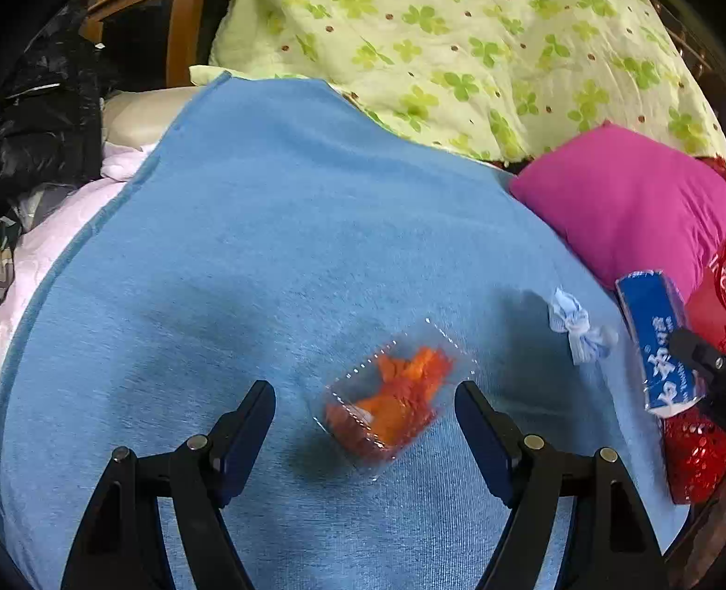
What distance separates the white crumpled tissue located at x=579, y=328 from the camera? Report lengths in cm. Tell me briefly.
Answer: The camera is separated from the white crumpled tissue located at x=579, y=328 by 18.9 cm.
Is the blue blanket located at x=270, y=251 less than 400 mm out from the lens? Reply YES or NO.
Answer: YES
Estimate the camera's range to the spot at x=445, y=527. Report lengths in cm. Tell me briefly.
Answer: Relative to the camera, the spot at x=445, y=527 sits at a depth of 10.8 cm.
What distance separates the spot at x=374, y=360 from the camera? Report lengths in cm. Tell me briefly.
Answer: From the viewpoint of this photo, the spot at x=374, y=360 is 16.8 cm away.
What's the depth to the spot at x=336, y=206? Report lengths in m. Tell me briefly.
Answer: From the viewpoint of this photo, the spot at x=336, y=206 is 0.268 m away.
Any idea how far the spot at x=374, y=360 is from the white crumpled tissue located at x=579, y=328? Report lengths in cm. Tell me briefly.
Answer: From the spot at x=374, y=360 to the white crumpled tissue located at x=579, y=328 it is 17.7 cm.
